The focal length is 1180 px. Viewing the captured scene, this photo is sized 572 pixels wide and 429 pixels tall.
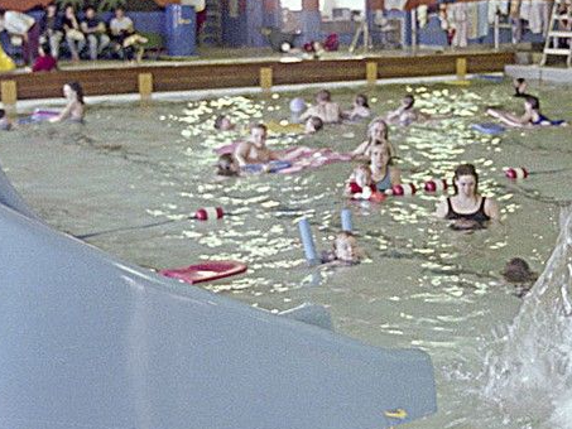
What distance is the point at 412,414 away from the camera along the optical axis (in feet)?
12.4

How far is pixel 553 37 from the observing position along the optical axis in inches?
906

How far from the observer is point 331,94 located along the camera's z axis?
20076 millimetres

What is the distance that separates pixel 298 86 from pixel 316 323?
16916 millimetres

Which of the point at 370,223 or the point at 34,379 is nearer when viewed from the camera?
the point at 34,379

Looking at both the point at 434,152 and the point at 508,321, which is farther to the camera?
the point at 434,152

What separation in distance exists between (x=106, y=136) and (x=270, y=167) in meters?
3.50

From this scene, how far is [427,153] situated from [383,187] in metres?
2.63

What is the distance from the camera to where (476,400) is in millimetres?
5693

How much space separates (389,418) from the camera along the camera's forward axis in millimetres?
3741

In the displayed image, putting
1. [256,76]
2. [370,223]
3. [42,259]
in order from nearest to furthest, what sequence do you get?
[42,259]
[370,223]
[256,76]

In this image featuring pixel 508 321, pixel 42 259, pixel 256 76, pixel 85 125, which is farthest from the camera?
pixel 256 76

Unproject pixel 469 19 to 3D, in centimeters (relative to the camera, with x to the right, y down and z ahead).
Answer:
(408, -435, 2598)

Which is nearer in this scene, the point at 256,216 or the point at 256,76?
the point at 256,216

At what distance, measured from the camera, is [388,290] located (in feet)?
25.3

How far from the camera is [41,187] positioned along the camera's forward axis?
11.8 m

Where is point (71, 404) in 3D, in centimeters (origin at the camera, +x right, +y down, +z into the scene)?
(-64, 57, 363)

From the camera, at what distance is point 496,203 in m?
10.4

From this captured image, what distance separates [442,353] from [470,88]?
14664 mm

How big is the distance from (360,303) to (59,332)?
4.09 m

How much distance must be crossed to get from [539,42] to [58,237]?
925 inches

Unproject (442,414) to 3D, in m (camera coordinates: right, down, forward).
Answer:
(0.73, 0.93, 5.53)

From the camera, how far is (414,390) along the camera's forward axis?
3.76m
